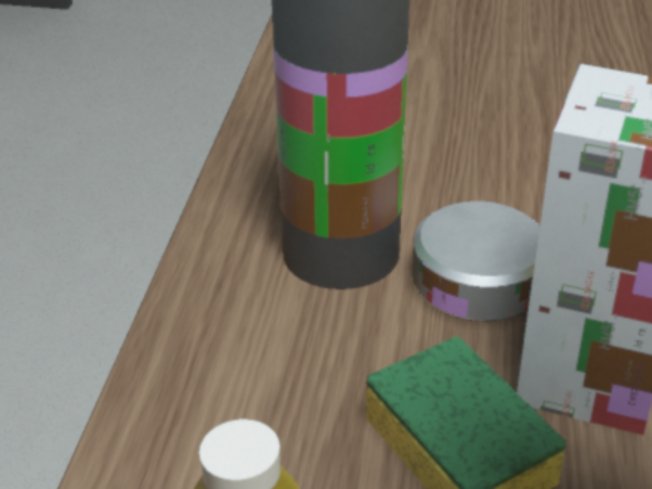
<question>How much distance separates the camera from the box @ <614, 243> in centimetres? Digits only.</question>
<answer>48.7</answer>
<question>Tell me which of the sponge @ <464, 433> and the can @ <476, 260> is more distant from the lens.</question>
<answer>can</answer>
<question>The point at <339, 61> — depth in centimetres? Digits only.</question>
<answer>55.8</answer>
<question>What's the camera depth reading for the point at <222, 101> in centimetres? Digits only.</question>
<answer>254.4</answer>
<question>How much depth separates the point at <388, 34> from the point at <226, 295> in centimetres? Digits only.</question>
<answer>9.2</answer>
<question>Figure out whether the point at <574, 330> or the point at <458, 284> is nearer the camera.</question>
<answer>point at <574, 330></answer>
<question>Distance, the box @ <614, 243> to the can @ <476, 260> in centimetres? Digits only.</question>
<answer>14.0</answer>
